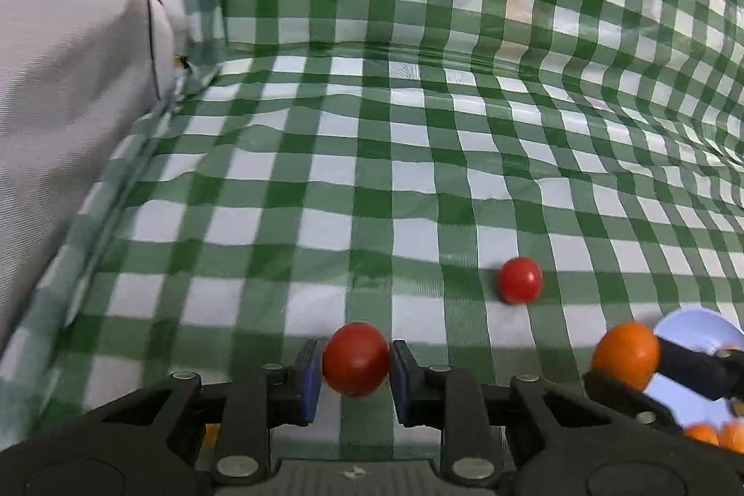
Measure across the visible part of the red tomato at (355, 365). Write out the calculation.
Real size: about 2.9 cm
Edge pixels: (353, 397), (358, 322)
Size in pixels = sqrt((358 - 353)^2 + (397 - 322)^2) = 75 px
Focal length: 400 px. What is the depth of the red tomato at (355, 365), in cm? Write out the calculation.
Distance = focal length * real size / size in pixels = 400 * 2.9 / 75 = 15.5 cm
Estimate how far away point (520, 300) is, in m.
0.240
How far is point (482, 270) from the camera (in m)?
0.260
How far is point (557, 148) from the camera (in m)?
0.345
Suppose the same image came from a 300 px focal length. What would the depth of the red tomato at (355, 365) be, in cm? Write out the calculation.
Distance = focal length * real size / size in pixels = 300 * 2.9 / 75 = 11.6 cm
